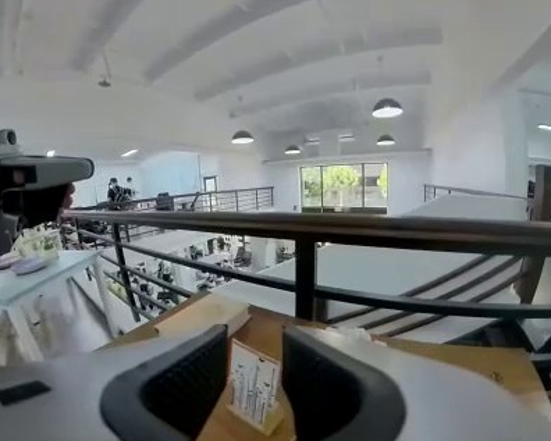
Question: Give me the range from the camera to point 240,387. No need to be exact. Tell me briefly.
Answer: The camera is separated from point 240,387 by 0.3 meters.

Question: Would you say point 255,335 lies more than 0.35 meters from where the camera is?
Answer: Yes.

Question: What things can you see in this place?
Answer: There are dark railings, hanging lamps, a large window, a white table, a wooden surface and a small card in a holder between two black gripper fingers.

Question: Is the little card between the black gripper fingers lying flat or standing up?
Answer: Standing upright

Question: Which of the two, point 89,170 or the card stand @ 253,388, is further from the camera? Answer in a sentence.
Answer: Seen from the camera, of point 89,170 and the card stand @ 253,388 the further one is the card stand @ 253,388.

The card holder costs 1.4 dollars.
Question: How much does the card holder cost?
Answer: The card holder costs 1.4 dollars.

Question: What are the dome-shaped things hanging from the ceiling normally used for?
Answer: They are lamps, used to light up the room.

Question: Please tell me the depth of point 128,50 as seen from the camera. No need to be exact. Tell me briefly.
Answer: The camera is separated from point 128,50 by 2.5 meters.

